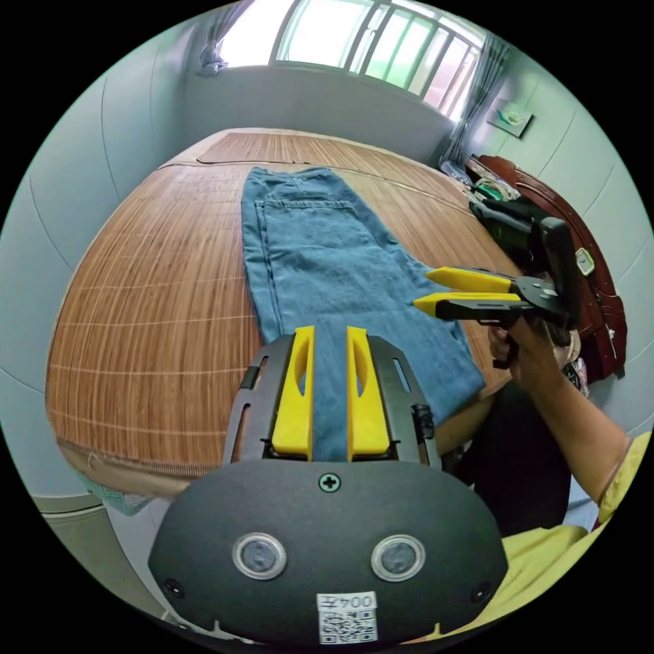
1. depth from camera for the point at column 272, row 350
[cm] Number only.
10.0
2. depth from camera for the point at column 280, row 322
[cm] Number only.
20.0
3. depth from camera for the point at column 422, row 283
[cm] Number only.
29.1
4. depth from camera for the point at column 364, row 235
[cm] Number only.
31.1
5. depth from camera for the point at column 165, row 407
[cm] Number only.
14.2
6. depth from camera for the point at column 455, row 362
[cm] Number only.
22.7
